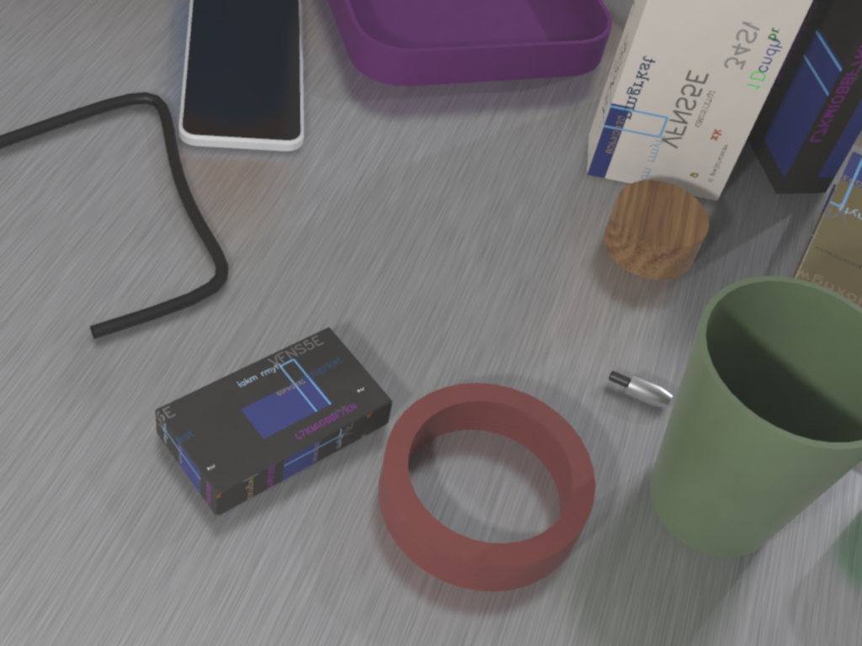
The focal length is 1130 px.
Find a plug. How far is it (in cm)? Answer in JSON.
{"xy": [642, 389], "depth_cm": 57.5}
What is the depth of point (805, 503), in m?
0.486
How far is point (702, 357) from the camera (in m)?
0.458
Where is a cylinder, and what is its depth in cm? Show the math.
Location: (656, 230)
Edges: (611, 212), (700, 247)
Size in pixels = sqrt((700 - 611)^2 + (247 - 212)^2) = 96 px
Actual size ≈ 5.3 cm
Depth = focal length * actual size / size in pixels = 1130 * 5.3 / 96 = 62.4 cm
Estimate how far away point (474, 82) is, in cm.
73.3
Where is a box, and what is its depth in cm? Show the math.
Location: (272, 419)
Edges: (180, 466), (363, 366)
Size in pixels = sqrt((363 - 180)^2 + (466 - 366)^2) = 209 px
Actual size ≈ 9.8 cm
Depth = focal length * actual size / size in pixels = 1130 * 9.8 / 209 = 53.0 cm
